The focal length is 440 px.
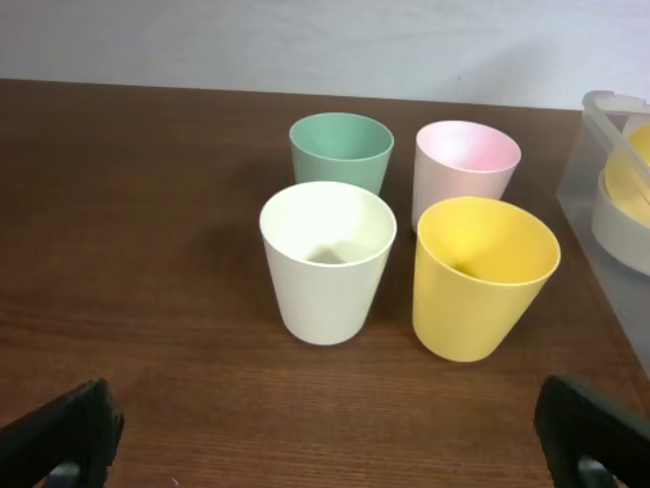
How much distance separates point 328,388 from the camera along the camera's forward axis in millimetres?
265

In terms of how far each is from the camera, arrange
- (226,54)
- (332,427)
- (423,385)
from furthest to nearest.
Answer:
(226,54), (423,385), (332,427)

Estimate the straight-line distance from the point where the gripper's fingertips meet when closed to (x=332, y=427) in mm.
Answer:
166

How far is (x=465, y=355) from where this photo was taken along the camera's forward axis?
27.4cm

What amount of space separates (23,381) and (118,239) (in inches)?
5.26

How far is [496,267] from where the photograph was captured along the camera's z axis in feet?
0.938

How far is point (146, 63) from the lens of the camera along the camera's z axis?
1.944ft

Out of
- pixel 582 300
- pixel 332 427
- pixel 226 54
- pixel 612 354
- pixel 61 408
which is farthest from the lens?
pixel 226 54

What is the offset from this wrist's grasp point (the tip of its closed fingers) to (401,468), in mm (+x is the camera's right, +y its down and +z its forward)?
(40, 84, 135)

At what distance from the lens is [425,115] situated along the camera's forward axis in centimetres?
55.9

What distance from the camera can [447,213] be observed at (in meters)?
0.272

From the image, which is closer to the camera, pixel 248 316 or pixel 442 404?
pixel 442 404

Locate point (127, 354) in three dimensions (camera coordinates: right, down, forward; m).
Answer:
(-0.125, 0.070, 0.280)

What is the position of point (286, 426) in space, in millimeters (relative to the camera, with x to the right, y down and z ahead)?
(-22, 102, 246)

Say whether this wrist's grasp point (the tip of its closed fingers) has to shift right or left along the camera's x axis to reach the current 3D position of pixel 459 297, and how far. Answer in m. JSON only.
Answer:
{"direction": "right", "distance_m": 0.071}

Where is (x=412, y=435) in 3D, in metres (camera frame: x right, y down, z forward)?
(0.049, 0.107, 0.244)

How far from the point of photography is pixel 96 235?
0.367 m

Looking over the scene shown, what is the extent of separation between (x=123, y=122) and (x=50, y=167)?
10.9 cm

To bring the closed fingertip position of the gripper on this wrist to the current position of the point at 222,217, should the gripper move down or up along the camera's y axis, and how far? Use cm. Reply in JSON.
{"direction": "up", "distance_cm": 5.7}

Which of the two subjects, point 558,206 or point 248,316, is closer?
point 248,316

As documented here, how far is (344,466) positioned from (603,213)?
27.2cm

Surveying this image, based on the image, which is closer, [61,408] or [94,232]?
[61,408]

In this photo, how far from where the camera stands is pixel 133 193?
0.414m

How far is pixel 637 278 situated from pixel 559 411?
261 millimetres

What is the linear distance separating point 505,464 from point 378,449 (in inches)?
2.70

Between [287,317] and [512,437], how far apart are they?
0.486 feet

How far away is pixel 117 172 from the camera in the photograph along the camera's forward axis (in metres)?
0.440
